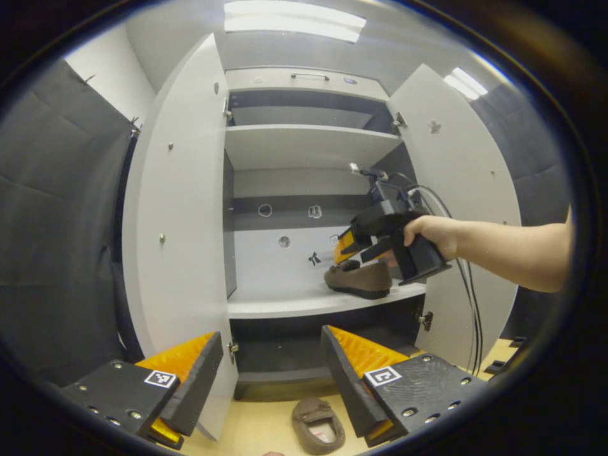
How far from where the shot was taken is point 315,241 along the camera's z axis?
714 mm

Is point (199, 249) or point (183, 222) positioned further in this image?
point (199, 249)

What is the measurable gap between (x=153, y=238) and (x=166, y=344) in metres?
0.104

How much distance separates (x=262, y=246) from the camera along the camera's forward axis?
2.218ft

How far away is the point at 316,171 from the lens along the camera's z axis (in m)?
0.754

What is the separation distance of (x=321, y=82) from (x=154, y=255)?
2.174 feet

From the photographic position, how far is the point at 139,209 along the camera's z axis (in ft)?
0.352

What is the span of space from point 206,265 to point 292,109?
0.609m

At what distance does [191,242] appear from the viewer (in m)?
0.210

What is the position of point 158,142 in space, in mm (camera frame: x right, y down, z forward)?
(-121, -87, 126)

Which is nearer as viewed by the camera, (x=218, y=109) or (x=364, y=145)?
(x=218, y=109)

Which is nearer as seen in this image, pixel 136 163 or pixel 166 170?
pixel 136 163

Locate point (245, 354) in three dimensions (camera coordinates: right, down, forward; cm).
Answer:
(-13.8, 39.1, 43.0)

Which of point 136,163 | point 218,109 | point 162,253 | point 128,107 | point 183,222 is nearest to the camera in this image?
point 136,163

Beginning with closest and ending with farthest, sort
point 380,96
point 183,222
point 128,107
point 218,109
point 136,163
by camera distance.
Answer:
point 136,163
point 183,222
point 218,109
point 380,96
point 128,107

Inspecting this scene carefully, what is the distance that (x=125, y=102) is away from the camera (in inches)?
37.61

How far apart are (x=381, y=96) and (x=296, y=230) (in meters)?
0.621

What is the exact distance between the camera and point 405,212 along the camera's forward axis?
0.309m

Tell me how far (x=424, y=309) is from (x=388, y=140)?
0.542 meters

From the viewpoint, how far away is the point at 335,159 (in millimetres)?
676

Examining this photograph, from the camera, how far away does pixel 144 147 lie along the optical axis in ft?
0.365

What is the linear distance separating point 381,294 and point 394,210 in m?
0.236

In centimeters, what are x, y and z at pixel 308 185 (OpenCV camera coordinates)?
(2.1, -17.7, 73.9)
